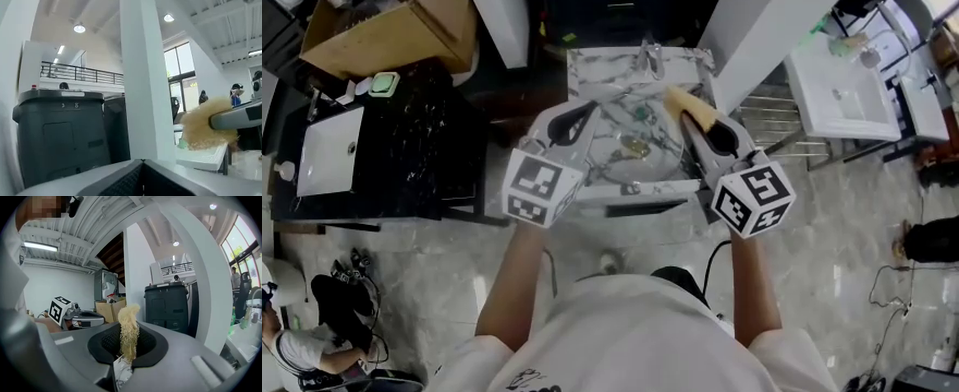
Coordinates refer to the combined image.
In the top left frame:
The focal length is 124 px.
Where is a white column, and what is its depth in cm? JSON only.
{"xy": [139, 73], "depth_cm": 75.4}
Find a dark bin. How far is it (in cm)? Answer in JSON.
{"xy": [62, 138], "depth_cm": 57.7}
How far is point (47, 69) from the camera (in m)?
4.58
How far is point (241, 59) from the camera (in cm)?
451.8
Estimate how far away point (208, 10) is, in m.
1.85
